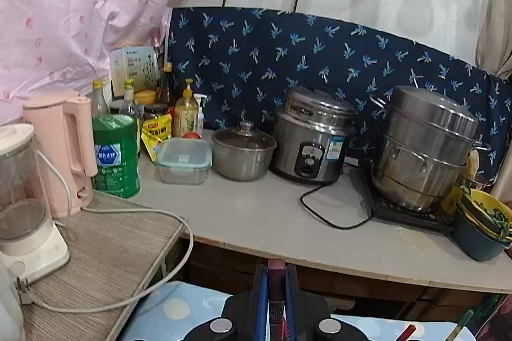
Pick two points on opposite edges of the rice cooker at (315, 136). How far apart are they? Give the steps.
Actual size ≈ 22.5 cm
Edge pixels: (273, 128), (348, 143)
Size in pixels = √((348 - 273)² + (143 - 128)²) = 76 px
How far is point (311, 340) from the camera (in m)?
0.075
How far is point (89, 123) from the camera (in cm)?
39.7
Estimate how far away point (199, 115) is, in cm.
90.7
